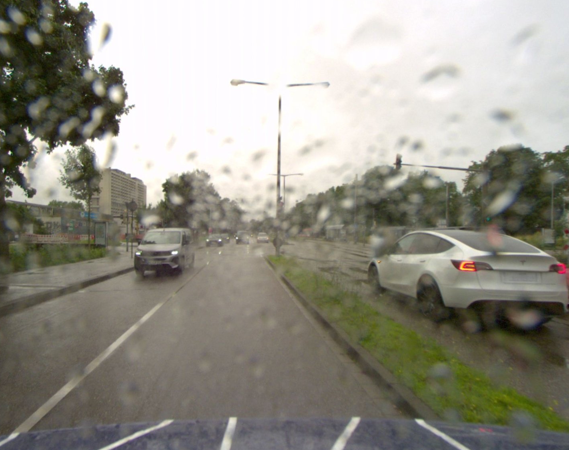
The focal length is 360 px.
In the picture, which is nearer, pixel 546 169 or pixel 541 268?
pixel 541 268

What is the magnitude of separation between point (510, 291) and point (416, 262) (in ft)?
6.61

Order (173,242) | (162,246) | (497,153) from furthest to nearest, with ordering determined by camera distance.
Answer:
(497,153)
(173,242)
(162,246)

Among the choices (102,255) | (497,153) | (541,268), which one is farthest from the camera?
(497,153)

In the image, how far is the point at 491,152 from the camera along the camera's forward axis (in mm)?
76203

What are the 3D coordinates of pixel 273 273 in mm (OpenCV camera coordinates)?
(-626, 1962, 14640)

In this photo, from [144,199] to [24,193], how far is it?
152ft

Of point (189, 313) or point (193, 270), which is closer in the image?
point (189, 313)

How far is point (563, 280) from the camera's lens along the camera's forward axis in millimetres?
5700

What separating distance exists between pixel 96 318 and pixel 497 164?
79.8m

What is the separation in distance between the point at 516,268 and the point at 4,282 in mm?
13132

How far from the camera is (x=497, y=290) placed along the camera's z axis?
566cm

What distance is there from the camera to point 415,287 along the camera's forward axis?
24.2 feet

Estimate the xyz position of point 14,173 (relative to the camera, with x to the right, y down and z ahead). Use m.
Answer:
(-12.13, -2.28, 14.69)

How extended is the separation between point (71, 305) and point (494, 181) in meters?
80.1

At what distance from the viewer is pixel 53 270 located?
14368mm

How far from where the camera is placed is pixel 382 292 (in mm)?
9087

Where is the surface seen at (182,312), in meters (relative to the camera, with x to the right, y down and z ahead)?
(-2.24, 1.86, 7.41)

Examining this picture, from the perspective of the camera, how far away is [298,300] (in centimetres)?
829

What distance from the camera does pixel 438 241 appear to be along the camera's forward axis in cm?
715

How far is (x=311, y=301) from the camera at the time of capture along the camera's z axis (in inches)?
309

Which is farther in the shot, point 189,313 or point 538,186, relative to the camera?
point 538,186

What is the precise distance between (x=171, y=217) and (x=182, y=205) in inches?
589
